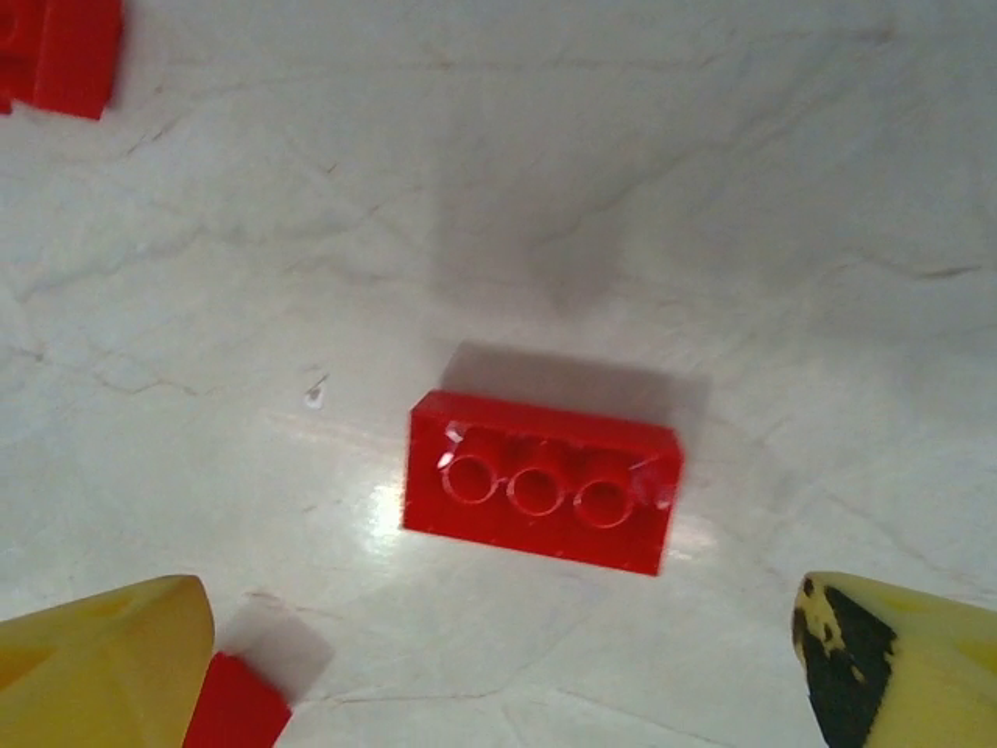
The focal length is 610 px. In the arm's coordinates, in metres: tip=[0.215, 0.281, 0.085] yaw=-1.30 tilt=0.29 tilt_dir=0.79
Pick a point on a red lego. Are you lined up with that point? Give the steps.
Red lego: at (517, 476)
Spot straight below the gripper: (532, 481)
Error right in the picture ≈ -0.004 m
Error up in the picture ≈ 0.001 m
Picture right, in the arm's axes = (cos(yaw), sin(yaw)) = (cos(-1.30), sin(-1.30)) = (0.267, -0.964)
Picture up, in the arm's axes = (-sin(yaw), cos(yaw)) = (0.964, 0.267)
Move = error right × picture right + error up × picture up = -0.004 × (0.267, -0.964) + 0.001 × (0.964, 0.267) = (0.000, 0.004) m
Target = tip + move = (0.215, 0.281) + (0.000, 0.004) = (0.215, 0.285) m
Distance to move = √(0.000² + 0.004²) = 0.004 m
Lined up (within 0.02 m)? 0.004 < 0.02, so yes
